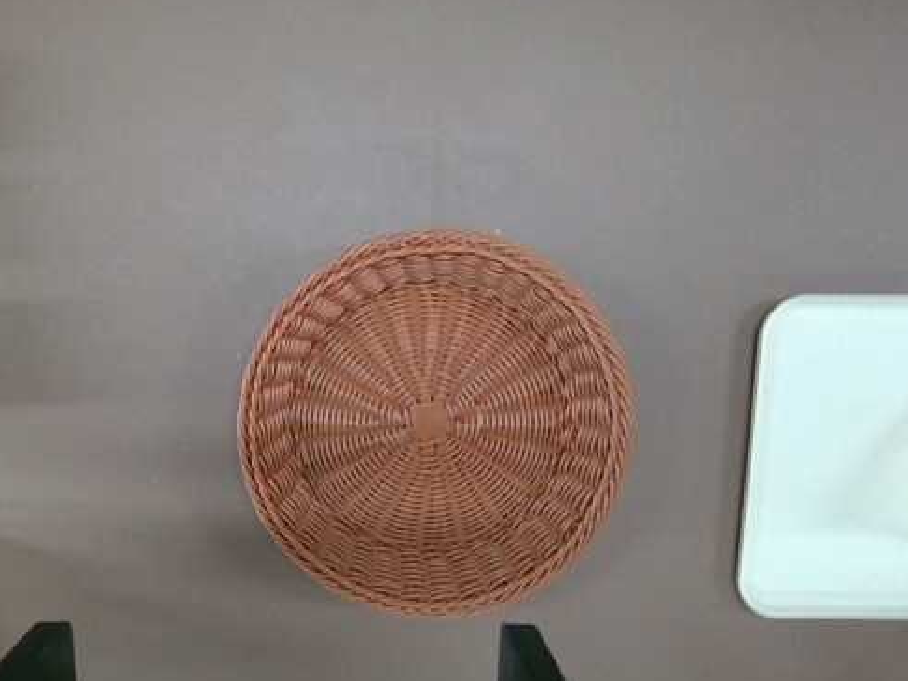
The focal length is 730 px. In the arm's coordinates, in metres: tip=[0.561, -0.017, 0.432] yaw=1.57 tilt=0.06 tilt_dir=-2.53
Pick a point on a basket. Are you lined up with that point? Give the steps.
Basket: at (433, 420)
Where the gripper would land: (346, 407)
Error right in the picture: about 0.069 m
Error up in the picture: about -0.012 m
Picture right, in the arm's axes = (cos(yaw), sin(yaw)) = (cos(1.57), sin(1.57)) = (0.001, 1.000)
Picture up, in the arm's axes = (-sin(yaw), cos(yaw)) = (-1.000, 0.001)
Move = error right * picture right + error up * picture up = 0.069 * (0.001, 1.000) + (-0.012) * (-1.000, 0.001) = (0.012, 0.069) m
Target = tip + move = (0.561, -0.017) + (0.012, 0.069) = (0.573, 0.052) m
Length of the move = sqrt(0.012^2 + 0.069^2) = 0.070 m
Lined up (within 0.02 m)? 0.070 >= 0.02, so no
